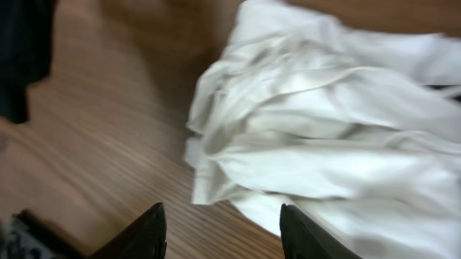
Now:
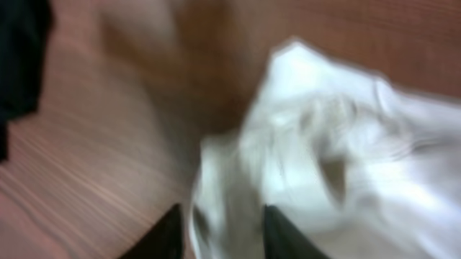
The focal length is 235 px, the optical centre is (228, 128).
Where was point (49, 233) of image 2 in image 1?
[67, 180]
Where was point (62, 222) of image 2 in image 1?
[77, 170]
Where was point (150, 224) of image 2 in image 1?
[148, 164]
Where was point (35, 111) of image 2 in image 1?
[48, 75]
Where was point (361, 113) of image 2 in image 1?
[311, 44]
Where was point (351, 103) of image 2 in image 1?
[304, 37]
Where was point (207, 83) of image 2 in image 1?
[188, 35]
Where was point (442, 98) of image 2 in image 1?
[385, 29]
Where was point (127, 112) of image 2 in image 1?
[124, 68]
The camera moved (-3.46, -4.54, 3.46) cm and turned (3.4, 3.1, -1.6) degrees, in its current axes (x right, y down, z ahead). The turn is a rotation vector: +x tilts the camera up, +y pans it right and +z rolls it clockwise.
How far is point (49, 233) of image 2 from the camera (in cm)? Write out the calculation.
Same point in image 1: (67, 180)
Lens distortion: small
With the camera's turn undone = (67, 180) rotated by (-3.4, -3.1, 1.6) degrees = (43, 192)
Disparity in y = 192 − 233 = -41 px
Pixels from centre = 192 − 128 = 64 px
Depth = (focal length × move down − pixels from centre × move ahead) / disparity = (235 × (-4.54) − 64 × 3.46) / (-41) = (-1066.9 − 221.44) / (-41) = -1288.34 / (-41) = 31.4 cm
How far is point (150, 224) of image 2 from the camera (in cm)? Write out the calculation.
Same point in image 1: (148, 164)
Lens distortion: small
With the camera's turn undone = (148, 164) rotated by (-3.4, -3.1, 1.6) degrees = (131, 177)
Disparity in y = 177 − 224 = -47 px
Pixels from centre = 177 − 128 = 49 px
Depth = (focal length × move down − pixels from centre × move ahead) / disparity = (235 × (-4.54) − 49 × 3.46) / (-47) = (-1066.9 − 169.54) / (-47) = -1236.44 / (-47) = 26.3 cm
